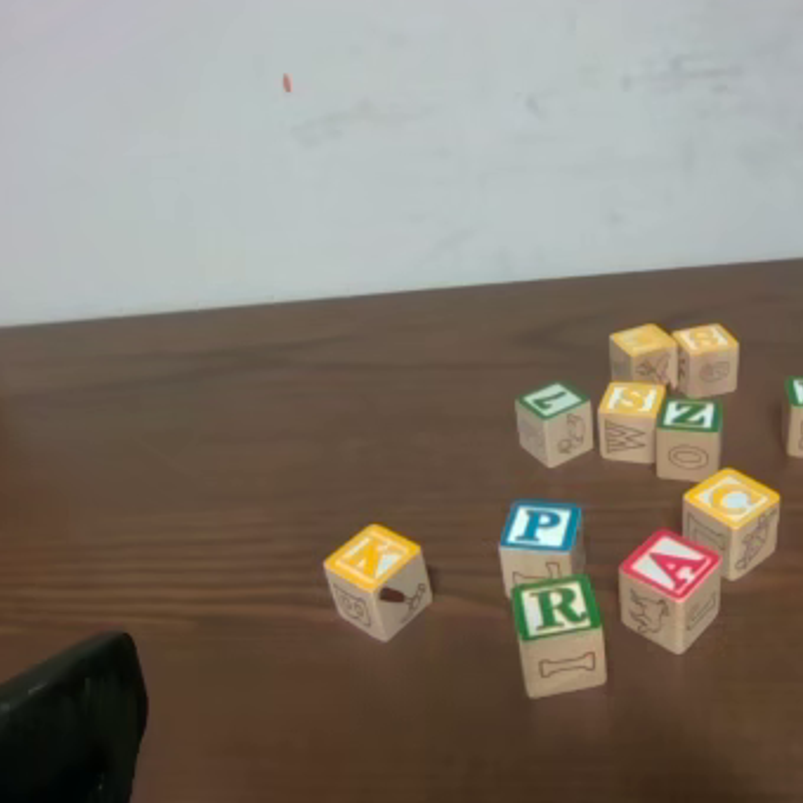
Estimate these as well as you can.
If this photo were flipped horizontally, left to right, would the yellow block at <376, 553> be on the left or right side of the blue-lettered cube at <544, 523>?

right

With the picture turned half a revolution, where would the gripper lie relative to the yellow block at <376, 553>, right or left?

left

